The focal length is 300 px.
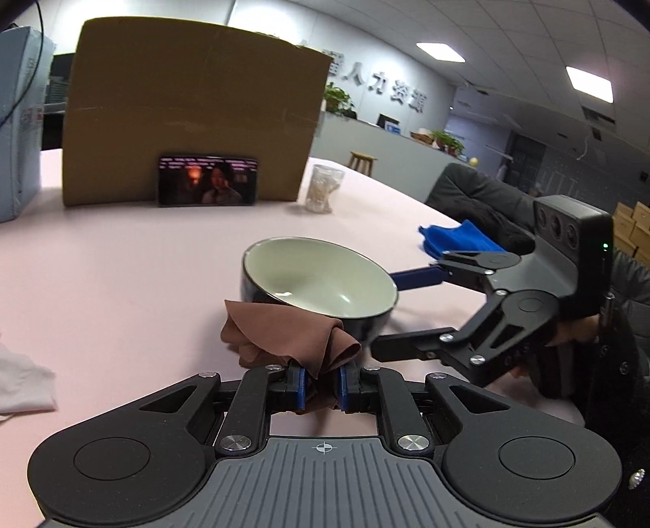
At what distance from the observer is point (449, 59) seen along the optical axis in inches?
125.20

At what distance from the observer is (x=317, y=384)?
0.12 metres

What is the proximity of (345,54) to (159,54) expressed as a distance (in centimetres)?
408.2

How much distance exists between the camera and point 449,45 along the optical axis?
109.01 inches

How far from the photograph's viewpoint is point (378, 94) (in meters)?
3.77

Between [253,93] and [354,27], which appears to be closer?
[253,93]

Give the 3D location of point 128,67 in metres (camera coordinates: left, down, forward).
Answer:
(0.257, -0.278, 0.257)

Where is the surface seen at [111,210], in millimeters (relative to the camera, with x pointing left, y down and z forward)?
(289, -93, 327)

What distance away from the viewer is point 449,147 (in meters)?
3.28

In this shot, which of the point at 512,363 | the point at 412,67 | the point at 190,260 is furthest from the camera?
the point at 412,67

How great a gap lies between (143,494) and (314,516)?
1.27 inches

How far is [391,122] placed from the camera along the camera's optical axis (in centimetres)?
295.8

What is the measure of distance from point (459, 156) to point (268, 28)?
293.1 centimetres

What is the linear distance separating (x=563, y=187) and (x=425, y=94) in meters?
2.97

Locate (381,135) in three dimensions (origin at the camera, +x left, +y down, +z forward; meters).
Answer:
(-0.576, -1.504, 2.855)

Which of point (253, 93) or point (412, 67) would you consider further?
point (412, 67)

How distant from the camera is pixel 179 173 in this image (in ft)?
1.23

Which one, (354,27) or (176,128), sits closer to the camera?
(176,128)

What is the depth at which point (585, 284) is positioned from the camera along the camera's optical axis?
5.16 inches

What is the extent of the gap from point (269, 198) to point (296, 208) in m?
0.05

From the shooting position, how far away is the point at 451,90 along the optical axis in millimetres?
4326

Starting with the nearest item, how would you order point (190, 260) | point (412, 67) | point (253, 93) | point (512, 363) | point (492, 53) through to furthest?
point (512, 363) → point (190, 260) → point (253, 93) → point (492, 53) → point (412, 67)

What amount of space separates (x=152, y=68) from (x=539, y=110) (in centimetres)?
520.9
